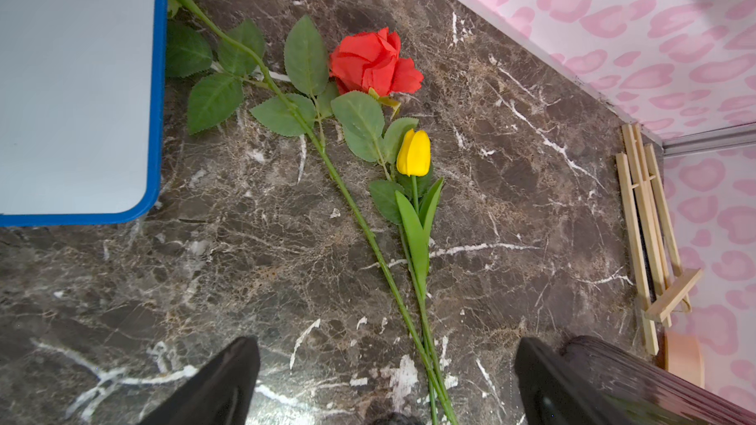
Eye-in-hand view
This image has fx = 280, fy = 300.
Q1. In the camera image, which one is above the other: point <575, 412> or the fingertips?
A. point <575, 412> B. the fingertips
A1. B

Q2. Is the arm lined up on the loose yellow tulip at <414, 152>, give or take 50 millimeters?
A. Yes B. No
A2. A

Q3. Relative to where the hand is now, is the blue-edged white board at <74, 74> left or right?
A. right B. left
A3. B

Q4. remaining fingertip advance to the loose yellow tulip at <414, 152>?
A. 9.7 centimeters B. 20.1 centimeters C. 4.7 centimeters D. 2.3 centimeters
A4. B

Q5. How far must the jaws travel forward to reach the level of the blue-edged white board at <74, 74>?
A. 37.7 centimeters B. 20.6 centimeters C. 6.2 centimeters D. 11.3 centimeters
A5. D

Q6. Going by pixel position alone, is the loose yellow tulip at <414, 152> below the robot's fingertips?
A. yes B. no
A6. B

